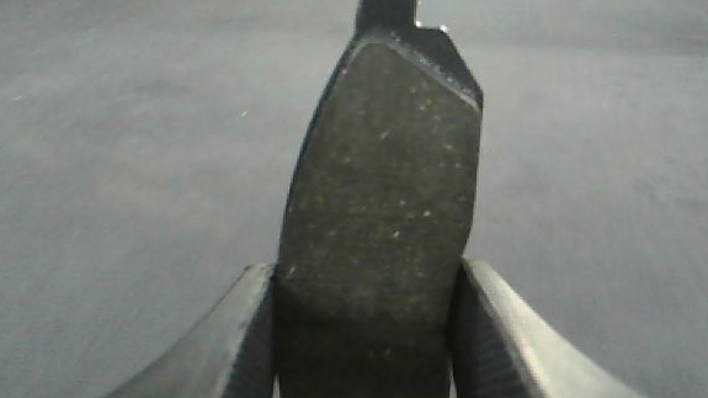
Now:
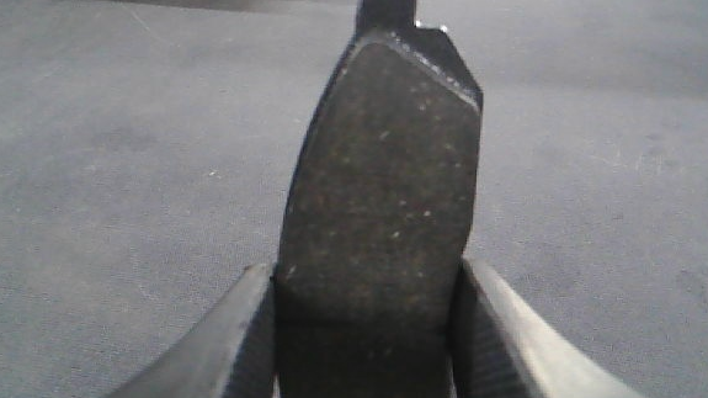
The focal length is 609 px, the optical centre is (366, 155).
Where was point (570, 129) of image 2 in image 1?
[548, 79]
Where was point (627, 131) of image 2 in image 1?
[597, 79]
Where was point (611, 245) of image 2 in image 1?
[579, 161]
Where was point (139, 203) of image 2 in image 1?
[184, 136]
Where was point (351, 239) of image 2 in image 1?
moved
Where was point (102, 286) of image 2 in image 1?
[162, 193]
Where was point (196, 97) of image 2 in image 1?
[222, 57]
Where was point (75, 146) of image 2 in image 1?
[123, 94]
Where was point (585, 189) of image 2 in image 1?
[559, 122]
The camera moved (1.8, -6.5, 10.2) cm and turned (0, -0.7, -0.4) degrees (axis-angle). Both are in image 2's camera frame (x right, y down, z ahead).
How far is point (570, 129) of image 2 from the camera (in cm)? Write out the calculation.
Same point in image 1: (548, 79)
Lens distortion: small
Corrected for the turn = (548, 79) rotated by (0, 0.7, 0.4) degrees = (557, 80)
Shift in y = 80 - 129 = -49 px
Pixels from centre = 80 - 155 = -75 px
Depth = (focal length · move down - pixels from centre · move ahead) / shift = (609 · (-6.5) - (-75) · 10.2) / (-49) = (-3958.5 - (-765)) / (-49) = -3193.5 / (-49) = 65.2 cm
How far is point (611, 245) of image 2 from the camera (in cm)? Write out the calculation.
Same point in image 1: (579, 161)
Lens distortion: small
Corrected for the turn = (579, 161) rotated by (0, 0.7, 0.4) degrees = (587, 163)
Shift in y = 163 - 245 = -82 px
Pixels from centre = 163 - 155 = 8 px
Depth = (focal length · move down - pixels from centre · move ahead) / shift = (609 · (-6.5) - 8 · 10.2) / (-82) = (-3958.5 - 81.6) / (-82) = -4040.1 / (-82) = 49.3 cm
